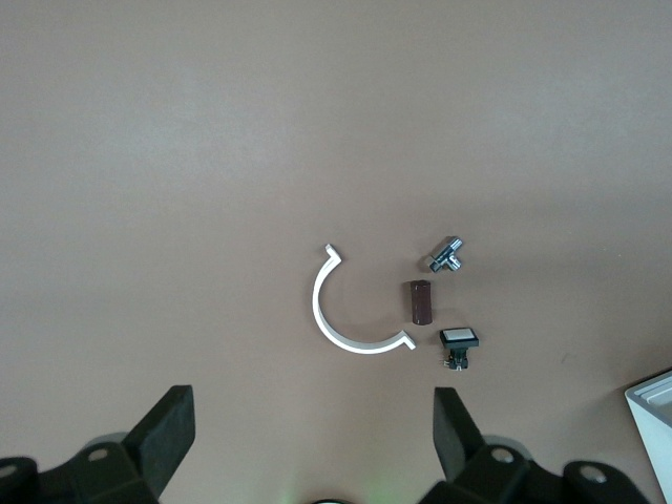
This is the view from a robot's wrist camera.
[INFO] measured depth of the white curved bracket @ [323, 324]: 60.1 cm
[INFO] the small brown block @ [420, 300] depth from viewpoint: 59.2 cm
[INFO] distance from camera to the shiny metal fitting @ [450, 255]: 58.1 cm
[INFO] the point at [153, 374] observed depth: 64.0 cm
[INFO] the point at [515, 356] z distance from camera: 63.4 cm
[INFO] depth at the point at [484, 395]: 64.8 cm
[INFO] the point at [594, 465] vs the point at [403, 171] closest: the point at [594, 465]
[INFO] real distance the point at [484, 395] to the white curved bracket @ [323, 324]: 28.6 cm
